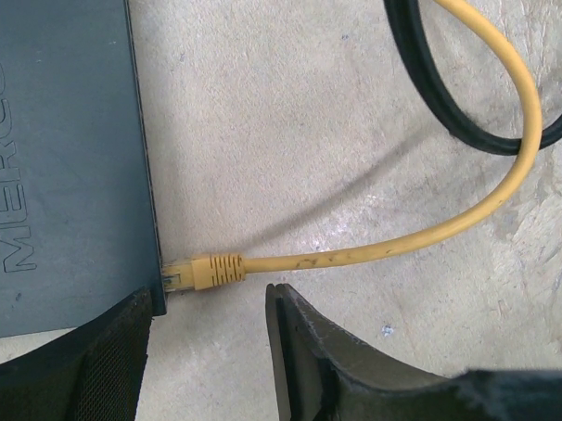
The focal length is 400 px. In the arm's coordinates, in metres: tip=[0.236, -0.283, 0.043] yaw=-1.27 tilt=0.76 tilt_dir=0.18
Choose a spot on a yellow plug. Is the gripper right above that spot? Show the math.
Yellow plug: pixel (210, 271)
Spot straight below the gripper: (213, 282)
Offset right in the picture ≈ -0.002 m
Offset up in the picture ≈ 0.005 m
Picture right, in the arm's axes = (cos(yaw), sin(yaw)) = (cos(-1.27), sin(-1.27)) = (0.296, -0.955)
Picture up, in the arm's axes = (-sin(yaw), cos(yaw)) = (0.955, 0.296)
Move = offset right * picture right + offset up * picture up = -0.002 * (0.296, -0.955) + 0.005 * (0.955, 0.296) = (0.004, 0.003) m
New position = tip + move = (0.236, -0.283) + (0.004, 0.003) = (0.240, -0.280) m
Distance to move = sqrt(0.004^2 + 0.003^2) = 0.005 m
Lined up (within 0.02 m)? 0.005 < 0.02, so yes
